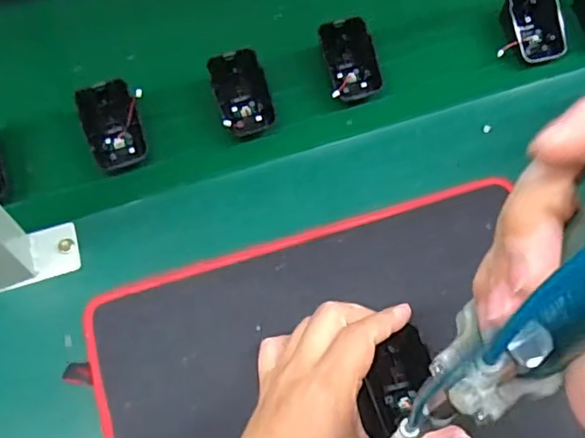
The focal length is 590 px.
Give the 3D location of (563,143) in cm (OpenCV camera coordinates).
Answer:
(7.3, -2.0, 16.0)

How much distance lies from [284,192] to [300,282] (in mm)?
76

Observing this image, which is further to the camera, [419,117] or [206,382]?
[419,117]

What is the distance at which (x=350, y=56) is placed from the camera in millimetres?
503

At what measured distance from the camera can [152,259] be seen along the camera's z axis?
439 millimetres

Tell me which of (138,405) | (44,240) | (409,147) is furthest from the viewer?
(409,147)

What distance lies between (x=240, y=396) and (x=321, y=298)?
0.09 meters

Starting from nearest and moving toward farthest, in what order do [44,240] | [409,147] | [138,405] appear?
[138,405], [44,240], [409,147]

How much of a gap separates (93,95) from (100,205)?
0.09 meters

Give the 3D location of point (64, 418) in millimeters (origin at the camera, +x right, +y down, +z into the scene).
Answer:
(-150, 131, 388)

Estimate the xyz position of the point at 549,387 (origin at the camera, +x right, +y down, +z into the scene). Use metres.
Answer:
(0.100, 0.065, 0.229)

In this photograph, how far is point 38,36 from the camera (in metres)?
0.63

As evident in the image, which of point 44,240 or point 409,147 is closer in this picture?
point 44,240

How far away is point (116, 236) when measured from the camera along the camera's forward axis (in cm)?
44.5

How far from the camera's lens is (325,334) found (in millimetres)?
361

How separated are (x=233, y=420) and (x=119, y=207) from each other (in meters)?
0.18

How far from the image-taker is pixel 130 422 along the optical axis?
38.6 centimetres

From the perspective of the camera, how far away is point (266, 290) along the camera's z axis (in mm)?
429

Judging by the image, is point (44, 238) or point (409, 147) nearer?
point (44, 238)

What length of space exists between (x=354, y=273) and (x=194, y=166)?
0.15 meters

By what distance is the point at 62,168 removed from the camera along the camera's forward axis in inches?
18.64

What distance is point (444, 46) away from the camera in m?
0.53

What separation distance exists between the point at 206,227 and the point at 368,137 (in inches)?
5.97
